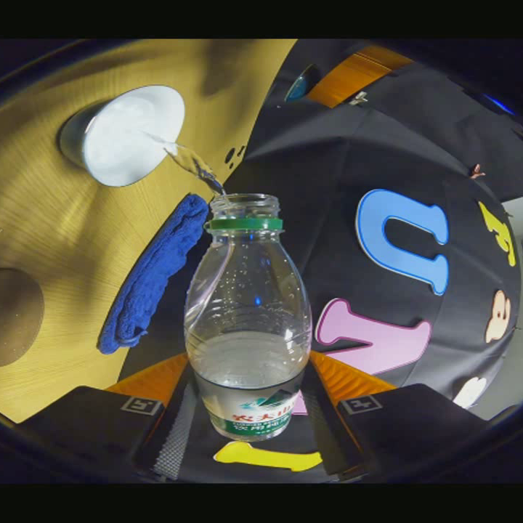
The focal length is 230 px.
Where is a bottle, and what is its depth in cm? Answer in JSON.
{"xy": [245, 313], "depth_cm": 9.9}
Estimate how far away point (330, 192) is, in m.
0.56
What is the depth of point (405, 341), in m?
0.47
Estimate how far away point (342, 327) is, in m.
0.49
